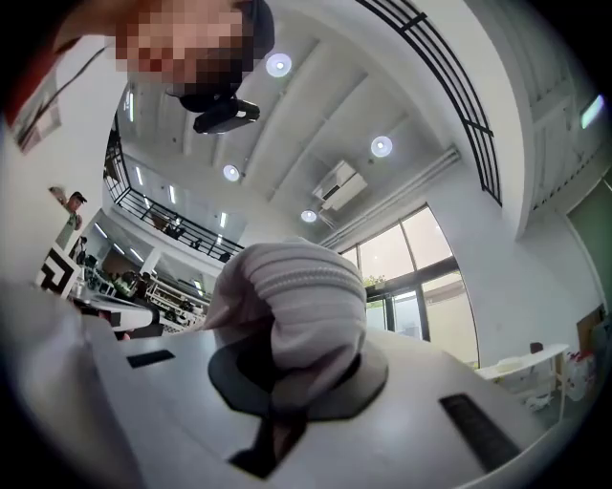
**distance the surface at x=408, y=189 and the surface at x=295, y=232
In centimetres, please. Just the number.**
471.6

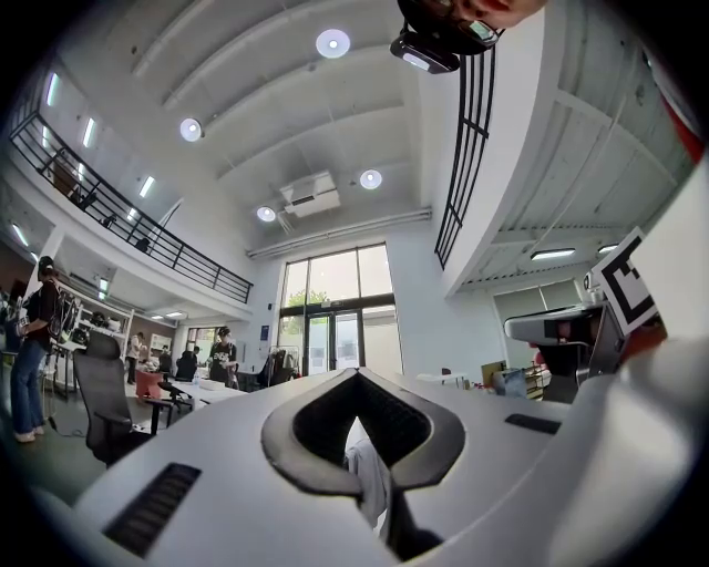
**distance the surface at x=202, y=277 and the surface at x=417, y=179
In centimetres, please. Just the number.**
694.4

